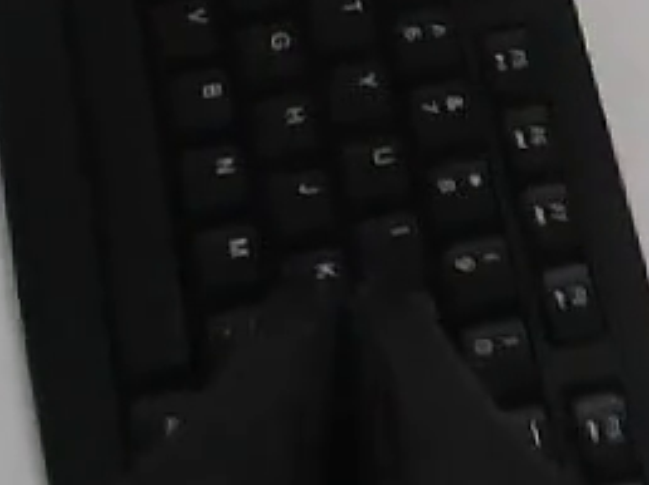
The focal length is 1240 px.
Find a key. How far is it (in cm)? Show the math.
Pixel: (569, 295)
Opposite edges: (565, 268), (577, 342)
Span in pixels = √((577 − 565)² + (342 − 268)²) = 75 px
True span ≈ 1.7 cm
Distance from the camera = focal length × true span ÷ span in pixels = 1240 × 1.7 ÷ 75 = 28.1 cm
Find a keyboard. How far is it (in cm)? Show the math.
Pixel: (285, 38)
Opposite edges: (4, 175), (588, 71)
Span in pixels = √((588 − 4)² + (175 − 71)²) = 593 px
True span ≈ 14.4 cm
Distance from the camera = focal length × true span ÷ span in pixels = 1240 × 14.4 ÷ 593 = 30.1 cm
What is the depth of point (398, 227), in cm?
28.6
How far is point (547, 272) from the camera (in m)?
0.282
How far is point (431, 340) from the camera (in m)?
0.100
